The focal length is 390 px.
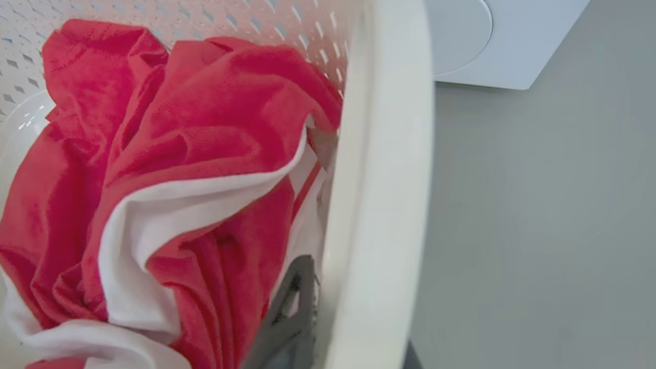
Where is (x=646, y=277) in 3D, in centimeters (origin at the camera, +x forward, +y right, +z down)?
(21.2, 17.8, 5.2)

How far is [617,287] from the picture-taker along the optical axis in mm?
213

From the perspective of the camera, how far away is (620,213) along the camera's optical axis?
22.6cm

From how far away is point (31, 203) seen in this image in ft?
0.561

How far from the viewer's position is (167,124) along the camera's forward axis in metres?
0.137

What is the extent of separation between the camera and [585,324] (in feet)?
0.691

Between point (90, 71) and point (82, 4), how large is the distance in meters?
0.036

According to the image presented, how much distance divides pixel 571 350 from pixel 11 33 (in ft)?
1.188

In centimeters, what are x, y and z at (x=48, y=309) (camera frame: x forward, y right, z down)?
(15.0, -11.3, 5.0)

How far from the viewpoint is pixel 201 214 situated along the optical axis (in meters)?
0.125

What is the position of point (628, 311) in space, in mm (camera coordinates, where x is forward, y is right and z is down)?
(208, 167, 70)

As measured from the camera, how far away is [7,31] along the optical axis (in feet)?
0.734

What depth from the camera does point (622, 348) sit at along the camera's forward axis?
20.2cm

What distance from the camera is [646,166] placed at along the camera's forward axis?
0.762ft
